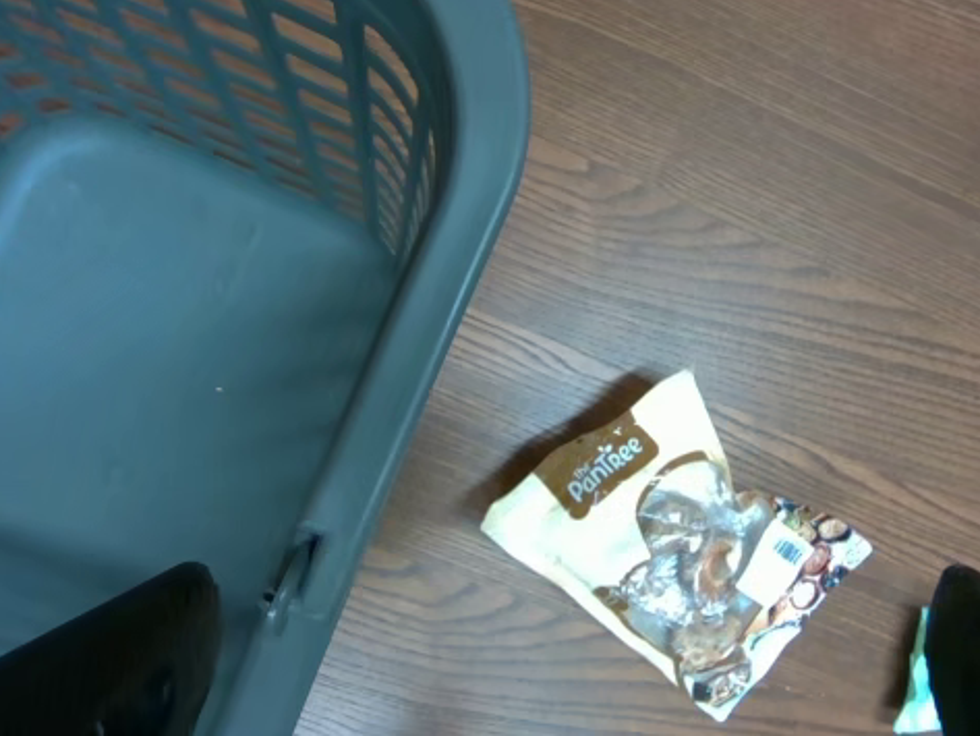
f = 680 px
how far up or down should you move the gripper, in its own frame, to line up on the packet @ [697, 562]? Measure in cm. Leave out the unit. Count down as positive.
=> 22.0
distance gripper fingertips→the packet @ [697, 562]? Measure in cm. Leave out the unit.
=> 34.2
